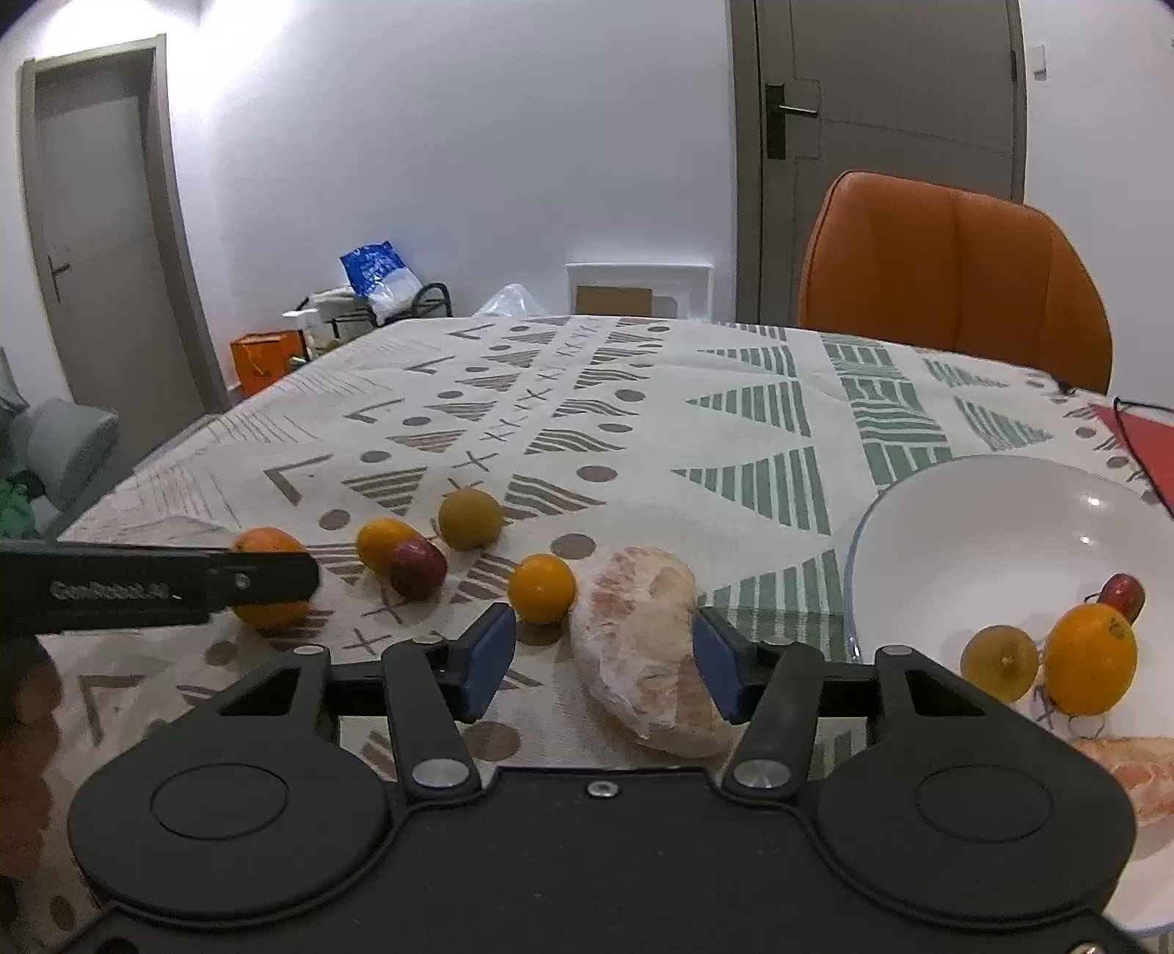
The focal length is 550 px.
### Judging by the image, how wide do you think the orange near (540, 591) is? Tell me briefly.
Best guess: 2.4 centimetres.

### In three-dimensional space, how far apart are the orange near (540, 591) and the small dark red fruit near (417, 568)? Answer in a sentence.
It comes to 5.1 centimetres.

